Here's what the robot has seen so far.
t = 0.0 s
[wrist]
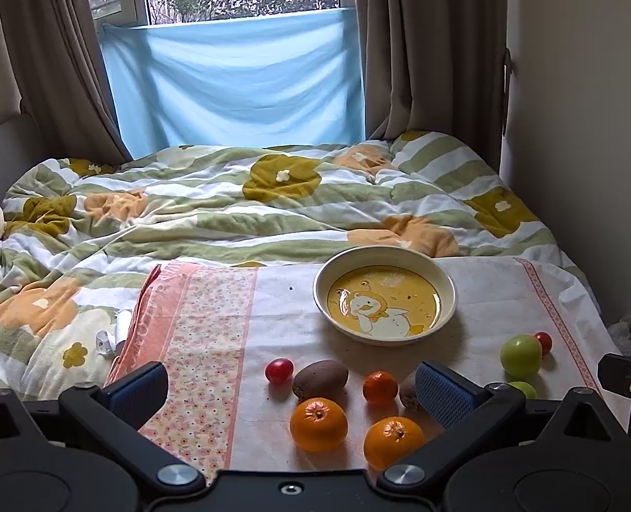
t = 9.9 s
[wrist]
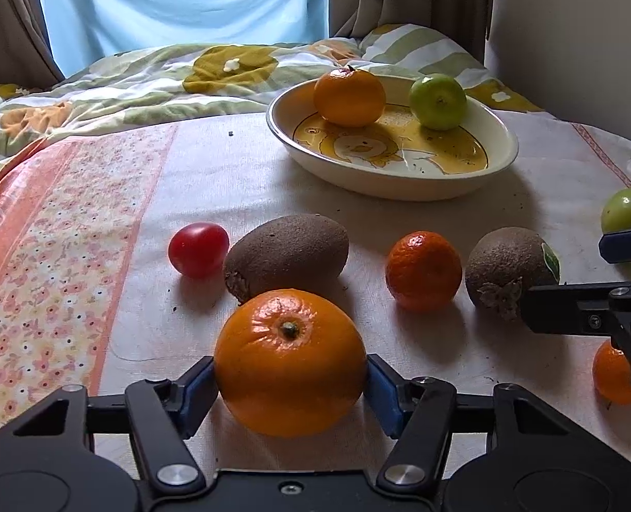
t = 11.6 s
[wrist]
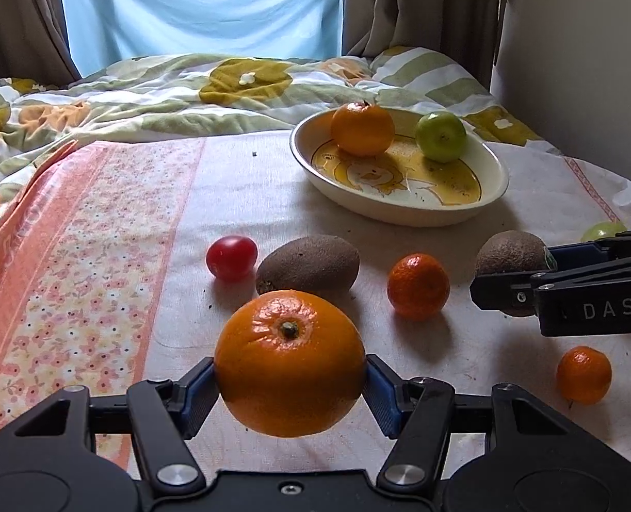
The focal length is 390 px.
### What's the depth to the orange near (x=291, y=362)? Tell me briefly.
Close to 11.7 centimeters.

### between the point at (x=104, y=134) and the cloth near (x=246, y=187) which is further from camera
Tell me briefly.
It's the point at (x=104, y=134).

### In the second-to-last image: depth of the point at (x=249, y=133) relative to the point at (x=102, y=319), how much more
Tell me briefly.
by 14.6 centimeters

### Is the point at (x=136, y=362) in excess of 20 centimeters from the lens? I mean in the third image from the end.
Yes

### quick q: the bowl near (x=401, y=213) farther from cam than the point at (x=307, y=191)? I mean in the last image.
No

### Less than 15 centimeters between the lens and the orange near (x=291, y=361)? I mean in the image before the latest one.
Yes

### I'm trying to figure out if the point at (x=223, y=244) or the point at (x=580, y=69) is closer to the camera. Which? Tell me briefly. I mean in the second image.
The point at (x=223, y=244) is in front.

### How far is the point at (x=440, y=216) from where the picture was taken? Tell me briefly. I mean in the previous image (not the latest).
I'd say 24.7 centimeters.

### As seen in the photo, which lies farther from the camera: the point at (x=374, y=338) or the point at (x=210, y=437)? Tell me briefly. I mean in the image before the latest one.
The point at (x=374, y=338) is the farther one.

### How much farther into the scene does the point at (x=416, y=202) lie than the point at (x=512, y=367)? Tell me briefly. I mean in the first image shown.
Approximately 67.7 centimeters.

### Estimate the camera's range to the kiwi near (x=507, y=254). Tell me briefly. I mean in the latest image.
18.8 centimeters from the camera.

